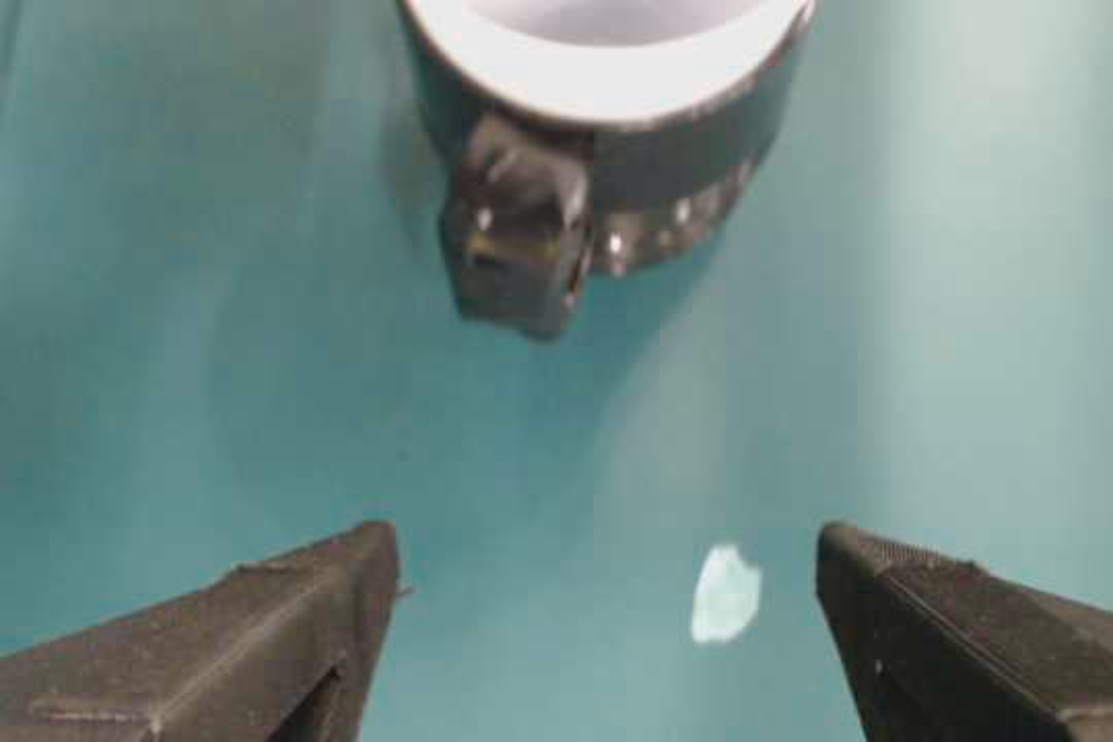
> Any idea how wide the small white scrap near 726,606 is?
about 1.2cm
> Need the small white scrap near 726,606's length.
about 1.9cm
